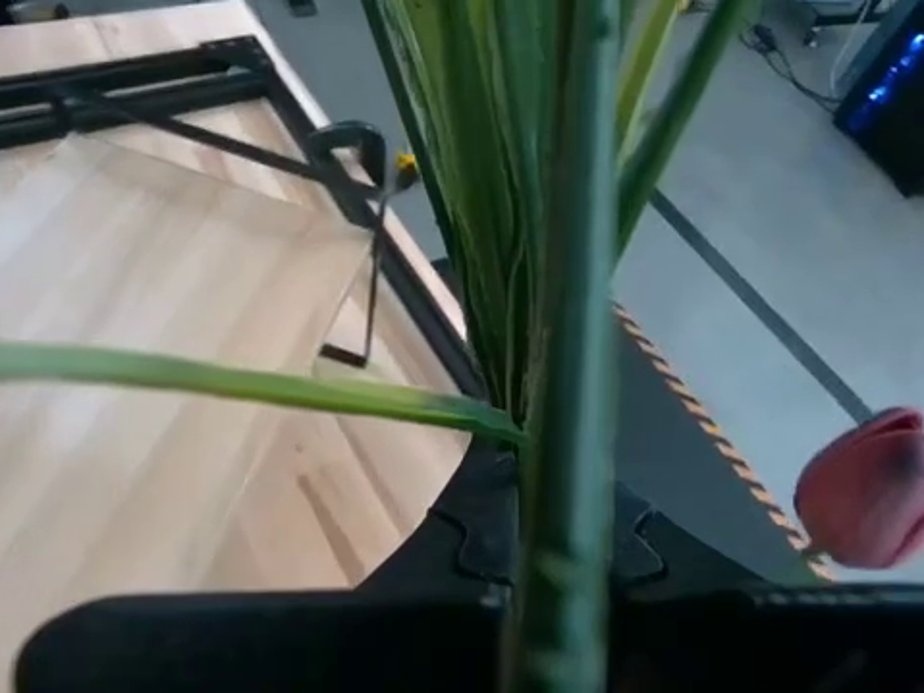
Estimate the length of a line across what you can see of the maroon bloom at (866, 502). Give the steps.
Physical size ≈ 4.4 cm
Endpoints: (827, 554), (923, 428)
Apparent size = √((923 - 827)² + (554 - 428)²) = 158 px
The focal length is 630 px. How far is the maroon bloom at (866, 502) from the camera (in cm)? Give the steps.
Distance from the camera = focal length × physical size / apparent size = 630 × 4.4 / 158 = 17.5 cm
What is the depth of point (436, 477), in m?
0.459
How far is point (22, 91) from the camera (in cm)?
57.4
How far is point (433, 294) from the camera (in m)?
0.531
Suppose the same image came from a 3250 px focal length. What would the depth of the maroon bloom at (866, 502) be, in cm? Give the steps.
Distance from the camera = focal length × physical size / apparent size = 3250 × 4.4 / 158 = 90.5 cm
